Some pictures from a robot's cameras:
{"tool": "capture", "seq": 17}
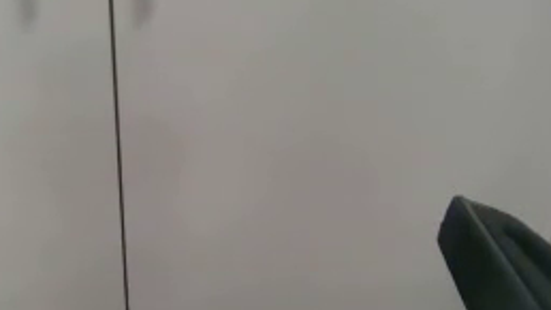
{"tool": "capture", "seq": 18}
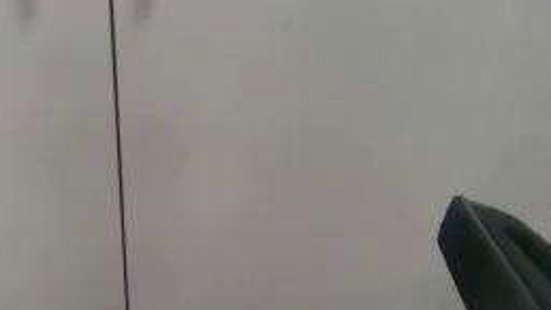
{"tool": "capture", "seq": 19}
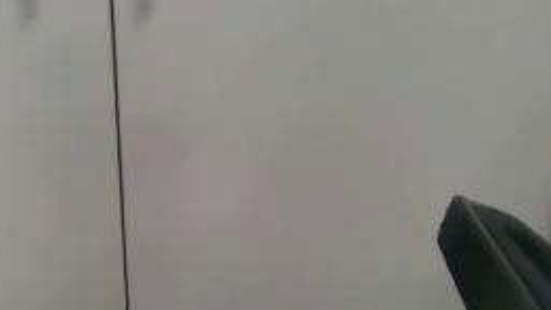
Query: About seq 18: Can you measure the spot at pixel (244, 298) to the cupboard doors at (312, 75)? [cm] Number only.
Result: 26.1
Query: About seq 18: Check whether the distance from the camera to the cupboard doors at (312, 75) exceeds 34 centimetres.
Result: yes
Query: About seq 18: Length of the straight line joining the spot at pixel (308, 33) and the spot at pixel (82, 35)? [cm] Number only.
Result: 16.9
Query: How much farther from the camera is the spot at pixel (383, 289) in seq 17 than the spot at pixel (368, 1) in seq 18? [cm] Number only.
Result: 19.3
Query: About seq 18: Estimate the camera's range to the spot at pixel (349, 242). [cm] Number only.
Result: 68.7
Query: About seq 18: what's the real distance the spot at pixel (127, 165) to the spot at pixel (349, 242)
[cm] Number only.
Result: 23.1
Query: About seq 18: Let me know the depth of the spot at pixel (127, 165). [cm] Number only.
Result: 59.3
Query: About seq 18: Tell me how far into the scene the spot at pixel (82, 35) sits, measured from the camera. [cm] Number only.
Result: 51.6
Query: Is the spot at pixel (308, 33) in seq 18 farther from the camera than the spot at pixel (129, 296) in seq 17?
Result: no
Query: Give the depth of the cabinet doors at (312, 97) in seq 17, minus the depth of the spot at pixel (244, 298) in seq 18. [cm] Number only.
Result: -13.2
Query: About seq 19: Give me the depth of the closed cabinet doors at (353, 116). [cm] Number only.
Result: 59.9
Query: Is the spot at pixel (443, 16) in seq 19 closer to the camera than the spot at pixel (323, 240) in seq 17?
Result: yes
